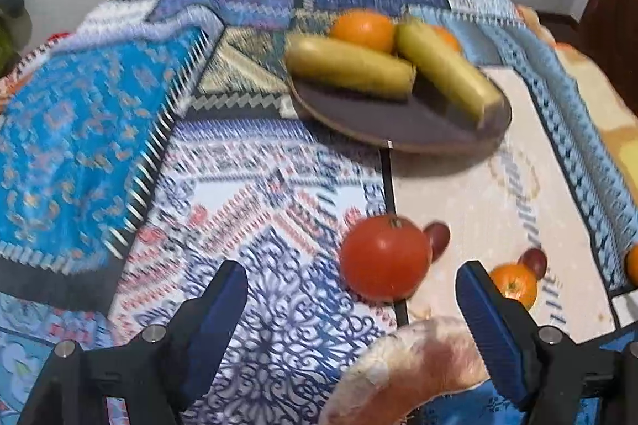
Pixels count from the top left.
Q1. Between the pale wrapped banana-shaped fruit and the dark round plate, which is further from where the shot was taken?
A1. The dark round plate.

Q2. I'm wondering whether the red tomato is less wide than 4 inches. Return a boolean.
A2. True

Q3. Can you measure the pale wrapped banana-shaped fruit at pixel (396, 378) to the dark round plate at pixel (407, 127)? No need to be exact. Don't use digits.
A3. Seven inches.

